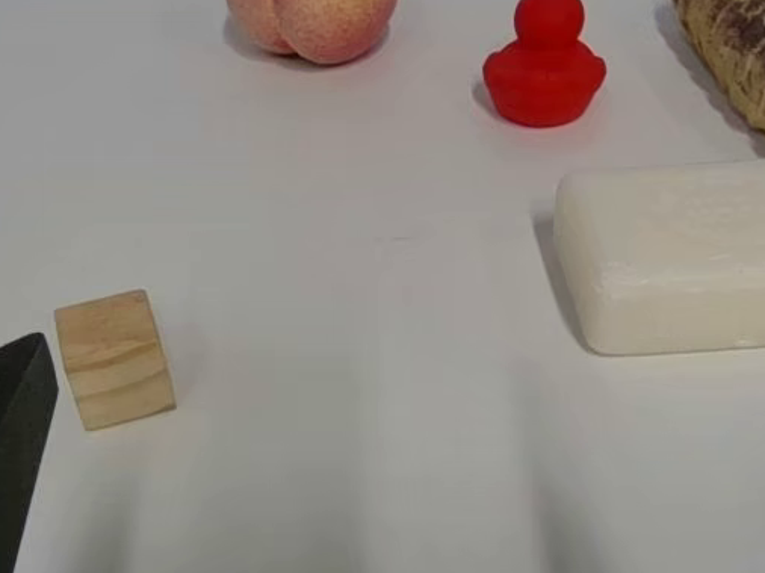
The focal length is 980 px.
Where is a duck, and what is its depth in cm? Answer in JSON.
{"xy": [542, 62], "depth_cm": 35.7}
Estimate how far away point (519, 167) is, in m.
0.350
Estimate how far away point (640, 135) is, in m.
0.362
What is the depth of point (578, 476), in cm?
23.9
